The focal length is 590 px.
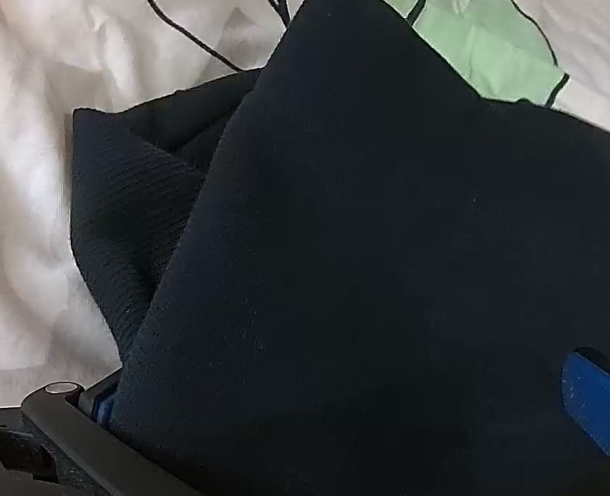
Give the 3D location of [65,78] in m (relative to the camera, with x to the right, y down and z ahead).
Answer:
(-0.070, -0.047, 0.154)

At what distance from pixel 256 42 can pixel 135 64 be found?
5.1cm

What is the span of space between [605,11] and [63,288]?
499 mm

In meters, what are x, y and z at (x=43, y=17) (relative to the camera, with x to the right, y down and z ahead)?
(-0.084, -0.070, 0.160)

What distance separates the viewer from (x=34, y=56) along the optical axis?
150 mm

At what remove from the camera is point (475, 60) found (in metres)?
0.29

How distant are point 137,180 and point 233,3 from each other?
10.2cm

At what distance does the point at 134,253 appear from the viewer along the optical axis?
132 mm

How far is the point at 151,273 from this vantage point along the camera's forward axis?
131 millimetres

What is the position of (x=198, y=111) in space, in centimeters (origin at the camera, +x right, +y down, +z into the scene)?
(-3.2, -4.0, 16.9)

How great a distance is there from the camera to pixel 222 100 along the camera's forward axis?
17.4 centimetres

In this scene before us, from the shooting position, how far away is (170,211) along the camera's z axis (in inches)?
5.42

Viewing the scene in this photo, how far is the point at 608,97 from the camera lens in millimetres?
346

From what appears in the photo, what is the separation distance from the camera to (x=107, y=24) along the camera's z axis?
0.17 meters

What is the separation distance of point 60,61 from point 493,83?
216mm

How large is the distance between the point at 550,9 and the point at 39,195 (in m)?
0.40

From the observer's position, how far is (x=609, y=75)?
37.2 centimetres
